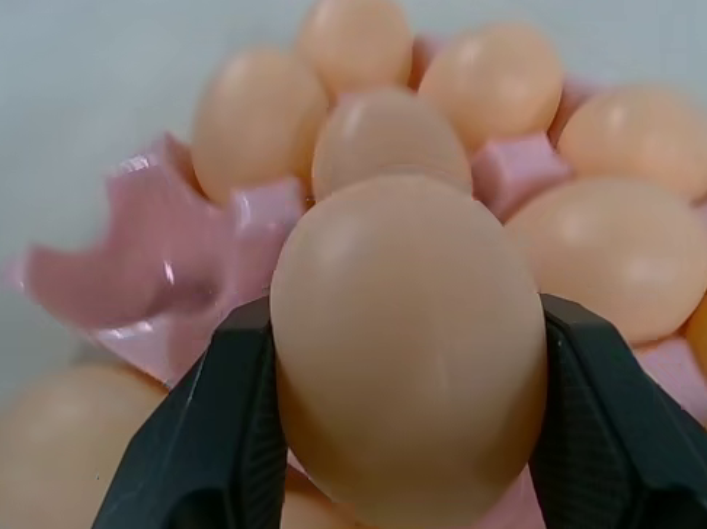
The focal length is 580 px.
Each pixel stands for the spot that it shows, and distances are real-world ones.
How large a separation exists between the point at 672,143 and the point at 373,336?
0.342 ft

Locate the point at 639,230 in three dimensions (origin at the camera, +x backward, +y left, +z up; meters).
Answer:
(-0.112, -0.057, 0.007)

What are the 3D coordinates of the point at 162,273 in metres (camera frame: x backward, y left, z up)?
(-0.136, 0.045, -0.002)

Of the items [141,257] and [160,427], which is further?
[141,257]

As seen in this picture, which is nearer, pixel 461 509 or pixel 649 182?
pixel 461 509

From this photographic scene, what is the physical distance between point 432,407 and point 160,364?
0.068 meters

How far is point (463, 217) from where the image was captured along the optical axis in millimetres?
79

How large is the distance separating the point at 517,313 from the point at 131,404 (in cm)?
7.5

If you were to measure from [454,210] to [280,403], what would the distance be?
3.5 cm

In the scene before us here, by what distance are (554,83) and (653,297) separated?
2.91 inches

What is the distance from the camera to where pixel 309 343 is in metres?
0.072

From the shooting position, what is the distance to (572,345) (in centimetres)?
7.3

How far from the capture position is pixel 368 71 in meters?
0.167

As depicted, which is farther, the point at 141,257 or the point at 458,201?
the point at 141,257

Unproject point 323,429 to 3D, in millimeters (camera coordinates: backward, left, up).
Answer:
(-73, 4, -21)

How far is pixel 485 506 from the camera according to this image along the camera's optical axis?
74mm

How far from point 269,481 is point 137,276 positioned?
0.079 metres

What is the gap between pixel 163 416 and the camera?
6.7 centimetres

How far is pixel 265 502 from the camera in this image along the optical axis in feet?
0.222

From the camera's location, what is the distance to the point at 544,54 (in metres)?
0.157

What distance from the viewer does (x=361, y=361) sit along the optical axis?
70mm
